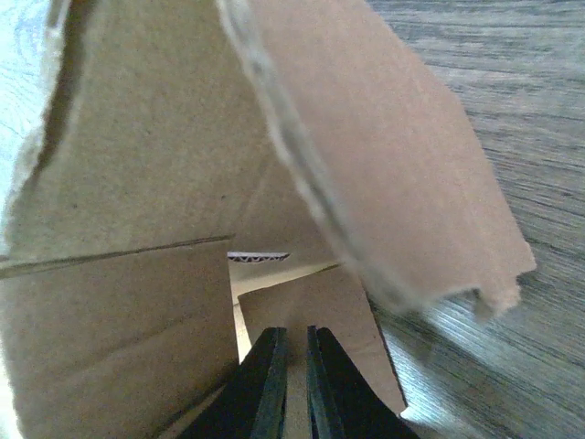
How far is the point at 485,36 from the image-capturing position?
0.092 metres

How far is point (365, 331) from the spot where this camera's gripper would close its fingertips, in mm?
27

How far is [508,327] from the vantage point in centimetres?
8.8

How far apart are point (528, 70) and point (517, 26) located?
12 millimetres

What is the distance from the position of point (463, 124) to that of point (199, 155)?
0.066 meters

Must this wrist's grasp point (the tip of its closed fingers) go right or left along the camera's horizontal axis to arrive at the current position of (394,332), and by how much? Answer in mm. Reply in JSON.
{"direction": "right", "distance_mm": 30}

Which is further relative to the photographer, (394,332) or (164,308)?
(394,332)

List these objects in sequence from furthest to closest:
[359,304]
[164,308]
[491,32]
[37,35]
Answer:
[37,35], [359,304], [491,32], [164,308]

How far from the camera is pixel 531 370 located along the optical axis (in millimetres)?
85

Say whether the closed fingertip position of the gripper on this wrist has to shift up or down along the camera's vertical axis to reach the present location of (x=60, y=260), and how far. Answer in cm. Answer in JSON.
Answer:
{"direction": "up", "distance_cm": 2.8}

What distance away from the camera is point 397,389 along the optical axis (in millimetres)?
105

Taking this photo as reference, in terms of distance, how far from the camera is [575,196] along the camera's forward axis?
8.0cm

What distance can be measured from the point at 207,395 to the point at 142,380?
18mm

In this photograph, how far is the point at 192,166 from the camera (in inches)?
2.47

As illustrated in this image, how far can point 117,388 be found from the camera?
0.060 metres

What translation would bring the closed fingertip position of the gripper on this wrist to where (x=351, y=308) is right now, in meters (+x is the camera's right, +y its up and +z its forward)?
(0.018, 0.006, 0.019)

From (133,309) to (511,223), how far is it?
3.35 inches

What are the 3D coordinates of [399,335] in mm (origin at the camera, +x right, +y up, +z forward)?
(32, -34, 106)

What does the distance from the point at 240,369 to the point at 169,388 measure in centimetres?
1.4

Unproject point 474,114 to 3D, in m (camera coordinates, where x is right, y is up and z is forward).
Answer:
(0.049, 0.028, 0.093)

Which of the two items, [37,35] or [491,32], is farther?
[37,35]

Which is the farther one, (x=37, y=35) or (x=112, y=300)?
(x=37, y=35)

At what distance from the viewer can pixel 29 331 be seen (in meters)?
0.051

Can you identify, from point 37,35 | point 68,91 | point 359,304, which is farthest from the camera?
point 37,35

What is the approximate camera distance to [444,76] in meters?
0.098

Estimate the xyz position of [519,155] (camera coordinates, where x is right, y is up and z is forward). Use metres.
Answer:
(0.056, 0.016, 0.087)
